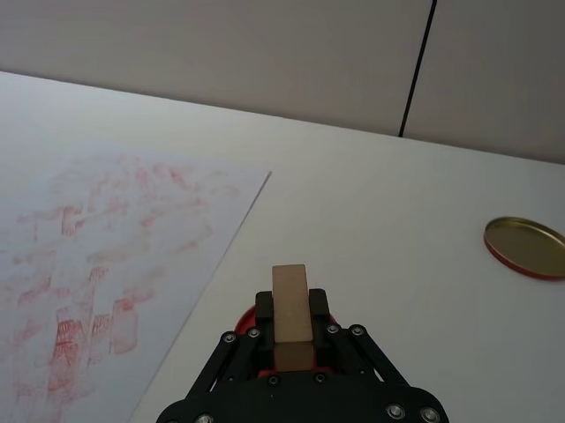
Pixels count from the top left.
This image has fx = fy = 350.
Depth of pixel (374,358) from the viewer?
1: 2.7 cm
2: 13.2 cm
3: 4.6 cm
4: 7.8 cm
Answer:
2
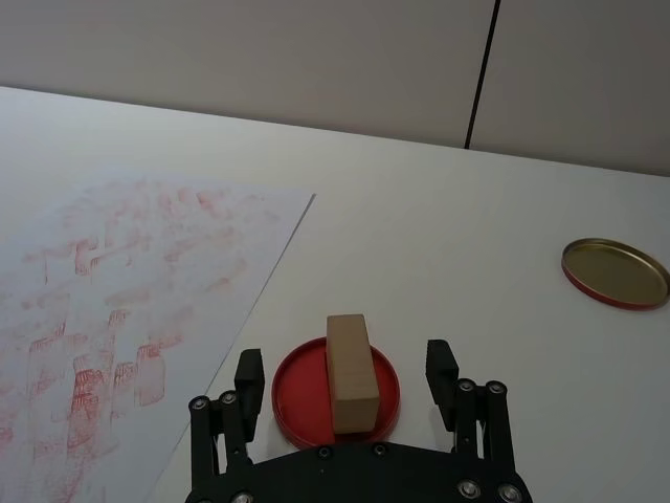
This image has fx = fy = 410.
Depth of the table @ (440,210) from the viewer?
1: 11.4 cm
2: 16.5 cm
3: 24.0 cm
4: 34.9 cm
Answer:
4
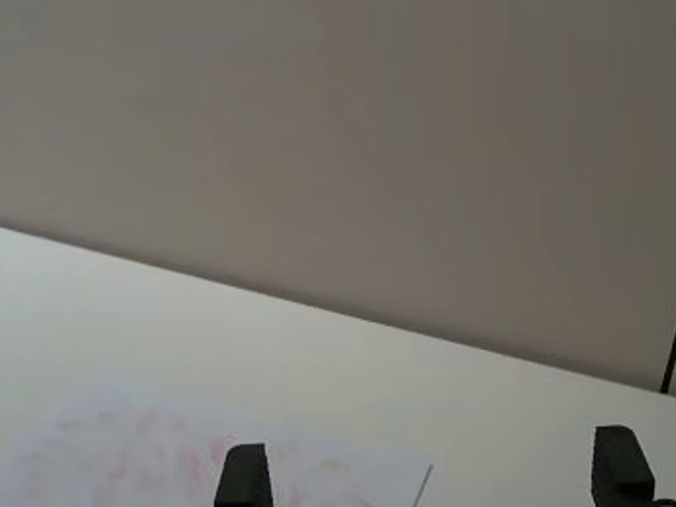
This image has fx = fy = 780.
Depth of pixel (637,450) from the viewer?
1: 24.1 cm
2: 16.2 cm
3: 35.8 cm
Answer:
2
